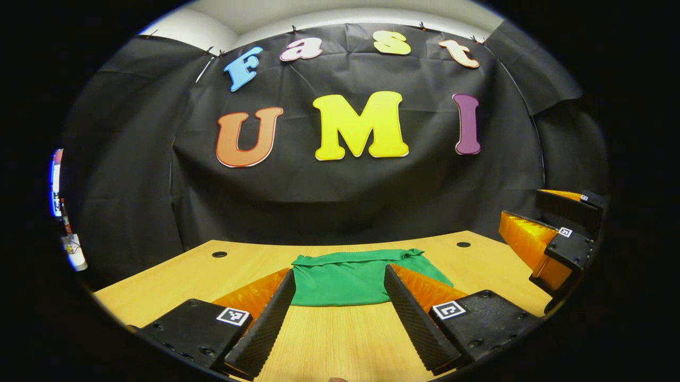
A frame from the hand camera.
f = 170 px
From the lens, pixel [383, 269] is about 0.356 m away.
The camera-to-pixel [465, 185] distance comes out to 0.554 m.
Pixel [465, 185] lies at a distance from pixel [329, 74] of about 0.755 m.
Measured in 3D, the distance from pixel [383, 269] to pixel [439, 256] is 0.172 m.
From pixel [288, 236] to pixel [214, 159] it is 0.444 m.
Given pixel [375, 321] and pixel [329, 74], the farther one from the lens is pixel [329, 74].
